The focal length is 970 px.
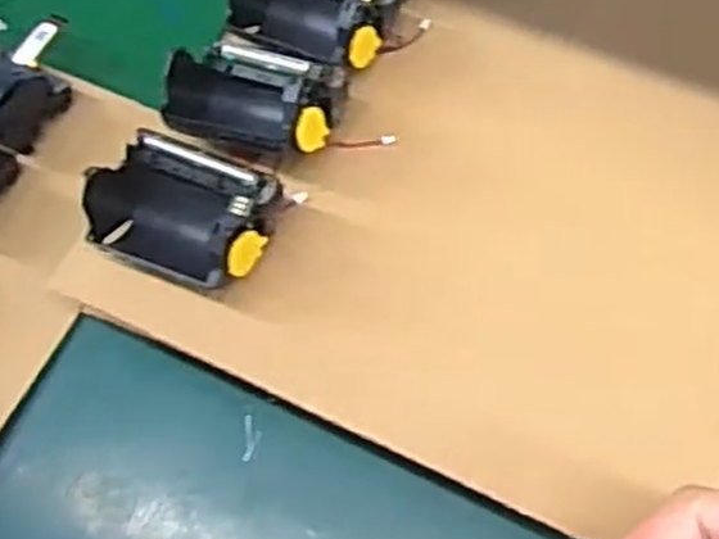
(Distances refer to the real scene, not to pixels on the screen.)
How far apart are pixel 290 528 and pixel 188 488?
5.1 centimetres

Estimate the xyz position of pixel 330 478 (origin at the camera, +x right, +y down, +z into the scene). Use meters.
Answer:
(-0.011, 0.092, 0.436)

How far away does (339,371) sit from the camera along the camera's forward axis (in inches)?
16.45

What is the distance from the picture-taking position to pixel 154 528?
0.450 m

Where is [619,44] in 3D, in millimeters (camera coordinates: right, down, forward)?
(131, -113, 469)

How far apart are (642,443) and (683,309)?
2.54 inches

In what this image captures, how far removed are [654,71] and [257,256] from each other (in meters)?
0.213

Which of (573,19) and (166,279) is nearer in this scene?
(166,279)

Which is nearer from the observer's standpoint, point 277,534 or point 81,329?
point 277,534

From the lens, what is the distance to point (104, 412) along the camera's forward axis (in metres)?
0.466

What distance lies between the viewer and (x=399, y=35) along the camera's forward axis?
486 millimetres

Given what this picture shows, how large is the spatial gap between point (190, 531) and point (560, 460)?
16.9 centimetres

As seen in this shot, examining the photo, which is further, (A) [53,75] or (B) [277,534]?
(A) [53,75]

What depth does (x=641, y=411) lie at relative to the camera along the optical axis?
40.2 cm

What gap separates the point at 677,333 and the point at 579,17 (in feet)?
0.565

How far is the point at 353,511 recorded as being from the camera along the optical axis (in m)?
0.432

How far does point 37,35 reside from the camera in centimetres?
53.1

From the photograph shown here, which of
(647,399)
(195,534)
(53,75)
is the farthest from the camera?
(53,75)

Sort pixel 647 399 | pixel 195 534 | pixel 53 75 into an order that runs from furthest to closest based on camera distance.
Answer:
pixel 53 75 > pixel 195 534 > pixel 647 399

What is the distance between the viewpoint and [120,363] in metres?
0.469

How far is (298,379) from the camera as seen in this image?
415 mm

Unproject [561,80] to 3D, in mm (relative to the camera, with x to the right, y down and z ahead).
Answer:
(100, -94, 466)

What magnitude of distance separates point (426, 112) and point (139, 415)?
19.4 cm
